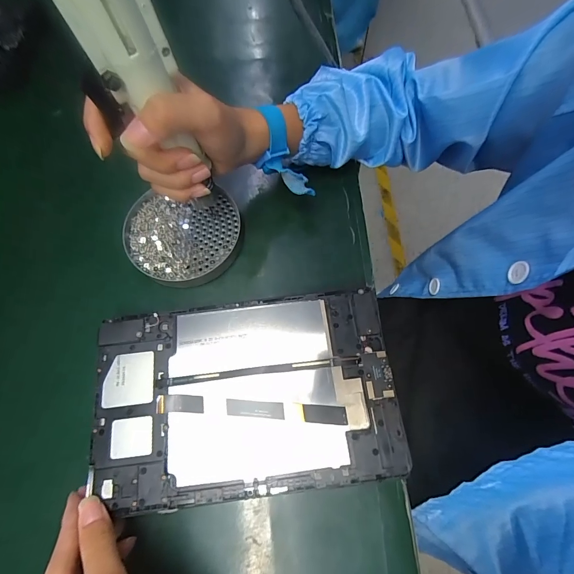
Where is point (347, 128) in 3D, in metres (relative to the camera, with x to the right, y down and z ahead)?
(0.057, -0.150, 0.309)

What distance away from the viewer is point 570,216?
24.2 cm

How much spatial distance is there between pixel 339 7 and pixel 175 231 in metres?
1.151

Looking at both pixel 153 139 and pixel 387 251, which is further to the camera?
pixel 387 251

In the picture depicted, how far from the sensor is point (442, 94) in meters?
0.300

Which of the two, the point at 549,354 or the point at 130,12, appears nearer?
the point at 130,12

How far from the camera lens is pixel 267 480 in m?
0.243

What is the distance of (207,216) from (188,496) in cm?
24.5

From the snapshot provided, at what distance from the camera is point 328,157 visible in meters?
0.329

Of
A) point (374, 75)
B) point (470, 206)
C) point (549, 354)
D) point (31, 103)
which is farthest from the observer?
point (470, 206)

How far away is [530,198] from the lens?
0.888 feet

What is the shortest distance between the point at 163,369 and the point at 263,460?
109mm

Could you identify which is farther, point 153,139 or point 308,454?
point 308,454

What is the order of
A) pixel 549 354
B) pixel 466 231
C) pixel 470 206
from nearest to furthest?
pixel 549 354
pixel 466 231
pixel 470 206

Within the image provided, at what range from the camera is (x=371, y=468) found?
24.4cm

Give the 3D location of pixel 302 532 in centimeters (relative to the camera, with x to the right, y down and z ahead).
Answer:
(1.2, 18.9, 25.2)

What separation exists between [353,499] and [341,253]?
21.5cm

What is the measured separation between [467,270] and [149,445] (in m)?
0.338

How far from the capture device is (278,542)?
24.8 cm

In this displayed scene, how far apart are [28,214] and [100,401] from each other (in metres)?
0.232

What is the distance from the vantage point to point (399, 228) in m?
1.216

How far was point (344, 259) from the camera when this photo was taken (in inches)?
12.99

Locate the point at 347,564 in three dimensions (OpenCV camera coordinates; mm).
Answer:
(46, 210, 248)
